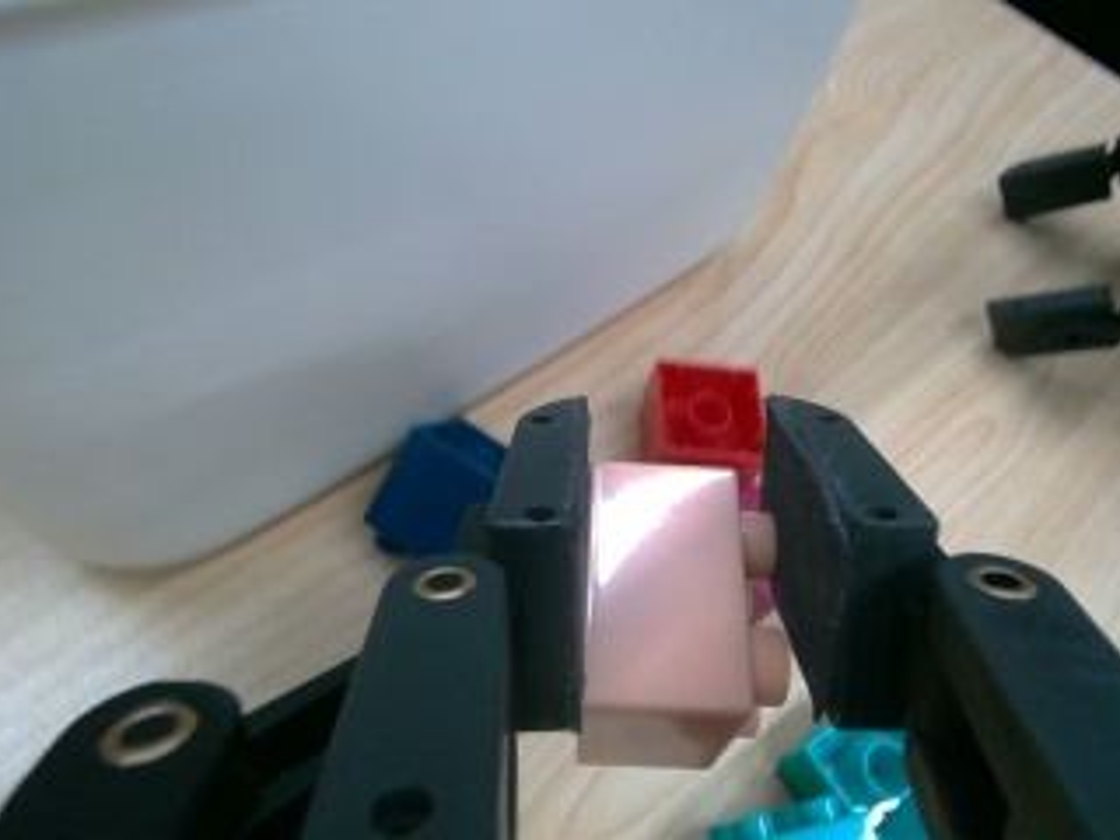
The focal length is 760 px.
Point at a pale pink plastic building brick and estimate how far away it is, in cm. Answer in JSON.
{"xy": [687, 666], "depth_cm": 8.5}
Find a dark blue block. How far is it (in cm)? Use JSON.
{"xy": [439, 481], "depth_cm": 18.6}
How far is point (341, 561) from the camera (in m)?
0.198
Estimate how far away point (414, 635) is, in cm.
6.3
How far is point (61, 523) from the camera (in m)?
0.148
